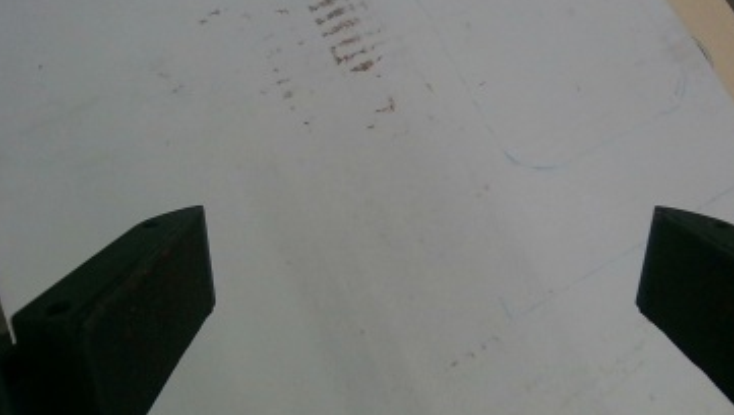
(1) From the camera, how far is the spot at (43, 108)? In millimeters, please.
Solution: Its depth is about 264 mm.
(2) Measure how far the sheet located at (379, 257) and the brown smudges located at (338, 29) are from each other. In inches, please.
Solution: Just about 6.2 in.
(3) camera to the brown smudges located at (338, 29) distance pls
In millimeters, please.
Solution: It's 302 mm away.
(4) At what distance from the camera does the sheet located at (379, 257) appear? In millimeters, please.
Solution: The depth is 269 mm.
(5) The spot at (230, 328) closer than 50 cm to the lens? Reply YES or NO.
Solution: YES.
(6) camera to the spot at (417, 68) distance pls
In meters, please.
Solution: About 0.303 m.
